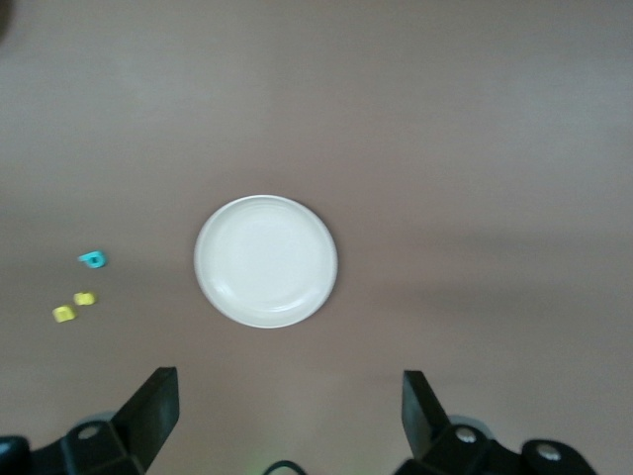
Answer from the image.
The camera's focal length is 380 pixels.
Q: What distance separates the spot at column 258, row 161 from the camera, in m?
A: 0.535
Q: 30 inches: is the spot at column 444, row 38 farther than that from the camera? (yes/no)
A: No
